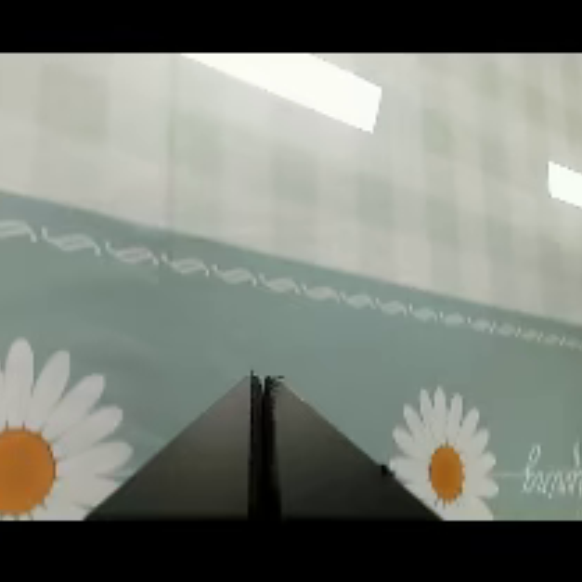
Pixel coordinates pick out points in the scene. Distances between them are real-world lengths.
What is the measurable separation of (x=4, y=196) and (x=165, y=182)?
0.097m

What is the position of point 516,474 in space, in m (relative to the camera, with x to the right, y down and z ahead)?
(0.188, 0.153, 0.561)

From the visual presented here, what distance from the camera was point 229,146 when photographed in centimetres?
43.8

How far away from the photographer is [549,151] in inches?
27.61

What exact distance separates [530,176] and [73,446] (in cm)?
51.6

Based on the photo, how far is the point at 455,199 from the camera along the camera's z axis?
22.95 inches

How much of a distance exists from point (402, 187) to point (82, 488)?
1.108 feet

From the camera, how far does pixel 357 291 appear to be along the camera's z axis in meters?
0.488

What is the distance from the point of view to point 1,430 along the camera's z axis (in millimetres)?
318

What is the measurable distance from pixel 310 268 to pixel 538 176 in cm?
33.3

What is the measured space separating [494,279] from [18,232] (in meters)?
0.410

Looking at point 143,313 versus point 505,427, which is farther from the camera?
point 505,427

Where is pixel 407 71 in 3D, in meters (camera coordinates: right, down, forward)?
(0.100, -0.188, 0.575)

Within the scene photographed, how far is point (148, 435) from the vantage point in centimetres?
36.6

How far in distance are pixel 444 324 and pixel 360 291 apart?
9.3cm

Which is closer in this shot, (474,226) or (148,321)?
(148,321)

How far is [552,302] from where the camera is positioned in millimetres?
650

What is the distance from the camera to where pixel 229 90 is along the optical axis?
0.447 metres

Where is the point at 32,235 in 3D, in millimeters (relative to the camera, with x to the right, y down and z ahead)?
(-135, -29, 345)

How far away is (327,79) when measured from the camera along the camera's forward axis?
51.0 cm

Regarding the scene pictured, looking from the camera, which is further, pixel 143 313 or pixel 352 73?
pixel 352 73
